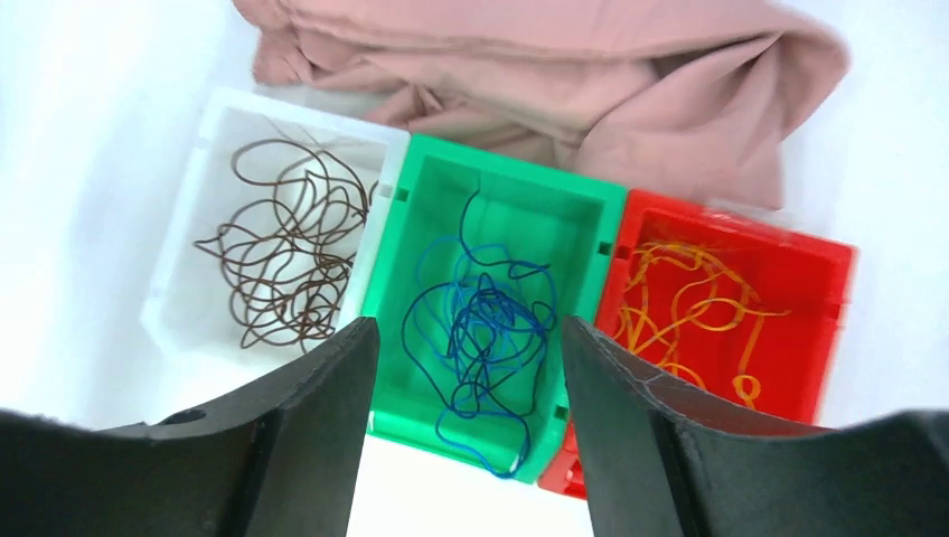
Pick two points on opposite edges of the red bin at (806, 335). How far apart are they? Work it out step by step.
True span ≈ 11.9 cm
Edge pixels: (609, 275), (834, 336)
Span in the image = √((834 − 609)² + (336 − 275)²) = 233 px
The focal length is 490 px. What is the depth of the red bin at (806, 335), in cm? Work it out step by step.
Depth = focal length × true span ÷ span in the image = 490 × 11.9 ÷ 233 = 25.0 cm
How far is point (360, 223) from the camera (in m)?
0.329
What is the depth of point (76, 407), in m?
0.349
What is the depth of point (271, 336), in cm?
33.5
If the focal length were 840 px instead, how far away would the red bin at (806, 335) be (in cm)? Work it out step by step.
Depth = focal length × true span ÷ span in the image = 840 × 11.9 ÷ 233 = 42.9 cm
